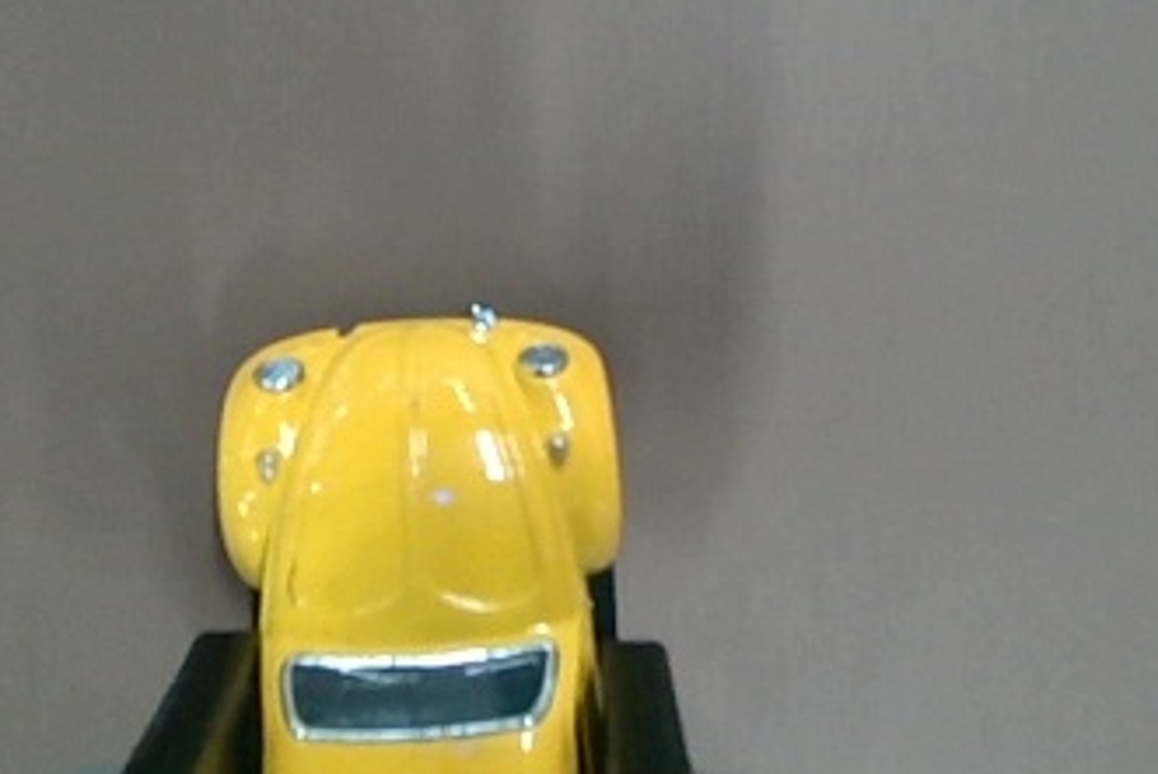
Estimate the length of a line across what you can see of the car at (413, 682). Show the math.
True span ≈ 3.6 cm
Endpoints: (260, 682), (596, 682)
Span in the image = 596 − 260 = 336 px
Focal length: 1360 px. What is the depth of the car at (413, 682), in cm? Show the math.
Distance = focal length × true span / span in the image = 1360 × 3.6 / 336 = 14.6 cm
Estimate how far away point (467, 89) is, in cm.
17.3
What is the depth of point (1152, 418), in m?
0.177
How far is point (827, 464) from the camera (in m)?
0.177
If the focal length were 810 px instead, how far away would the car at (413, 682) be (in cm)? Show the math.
Distance = focal length × true span / span in the image = 810 × 3.6 / 336 = 8.7 cm
